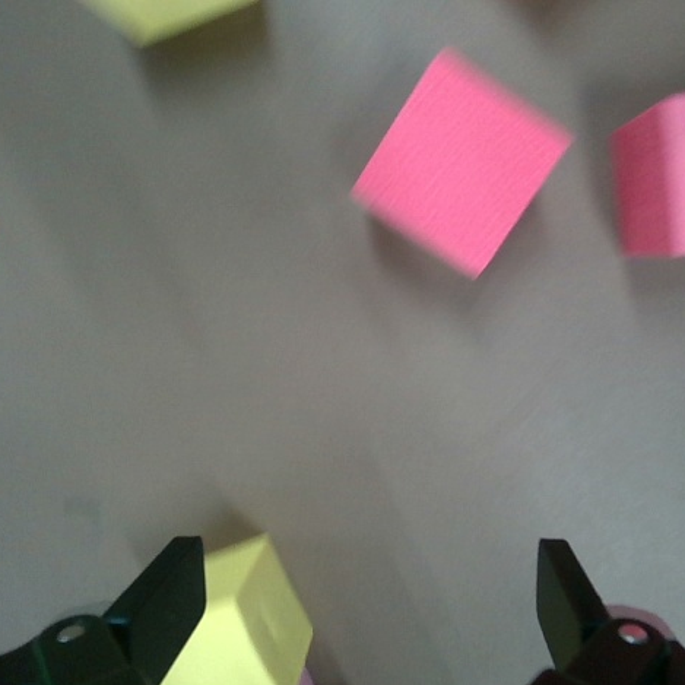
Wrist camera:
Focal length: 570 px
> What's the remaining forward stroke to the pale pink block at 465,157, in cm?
6.2 centimetres.
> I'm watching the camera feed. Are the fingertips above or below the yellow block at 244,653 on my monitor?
The fingertips appear above the yellow block at 244,653 in the photo.
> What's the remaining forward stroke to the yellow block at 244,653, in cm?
8.4 centimetres.
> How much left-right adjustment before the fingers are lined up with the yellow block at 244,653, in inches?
About 2.5 inches to the left.
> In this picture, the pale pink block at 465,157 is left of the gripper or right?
The answer is right.
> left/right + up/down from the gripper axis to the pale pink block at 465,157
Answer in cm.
Move the gripper 3.3 centimetres to the right and 13.3 centimetres up.
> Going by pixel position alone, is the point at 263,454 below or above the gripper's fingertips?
In the frame, the point at 263,454 is above the gripper's fingertips.
